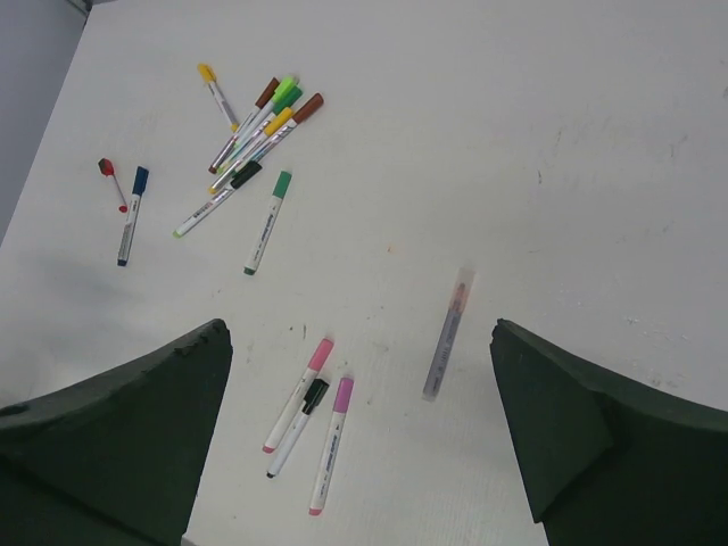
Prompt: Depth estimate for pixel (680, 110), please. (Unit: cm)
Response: 35.7

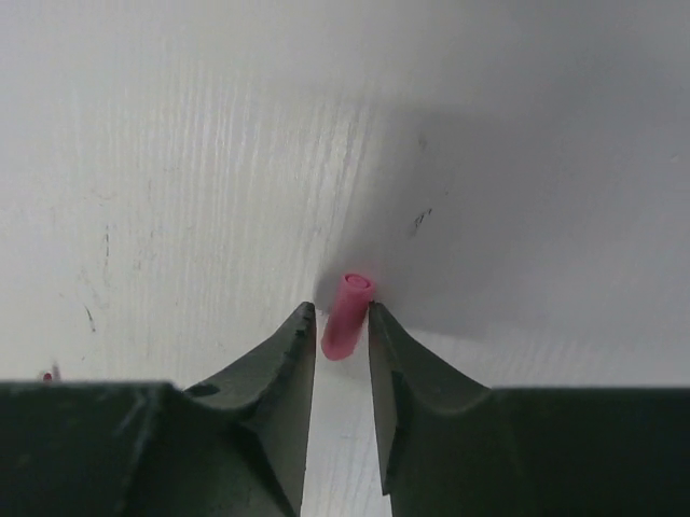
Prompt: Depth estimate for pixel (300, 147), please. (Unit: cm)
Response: 13.4

